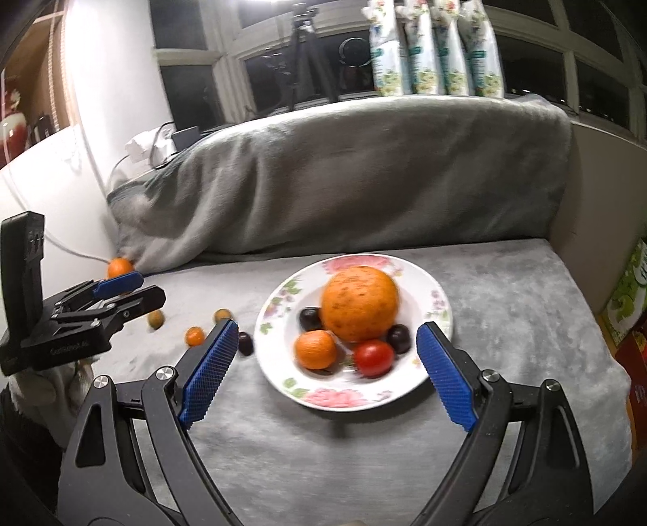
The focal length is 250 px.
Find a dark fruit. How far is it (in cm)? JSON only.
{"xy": [398, 336], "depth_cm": 19.4}
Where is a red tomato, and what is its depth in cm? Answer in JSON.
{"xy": [374, 355], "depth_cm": 17.9}
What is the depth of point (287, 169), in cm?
28.5
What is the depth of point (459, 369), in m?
0.073
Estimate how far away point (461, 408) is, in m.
0.063
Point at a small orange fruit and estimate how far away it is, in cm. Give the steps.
Location: (315, 349)
Edges: (294, 353), (336, 346)
Size in the image = √((336 − 294)² + (353 − 346)²) = 43 px
Physical size ≈ 3.5 cm
Distance from the camera = focal length × physical size ÷ size in the image = 250 × 3.5 ÷ 43 = 20.3 cm
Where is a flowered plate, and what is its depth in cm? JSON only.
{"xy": [340, 388], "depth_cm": 17.6}
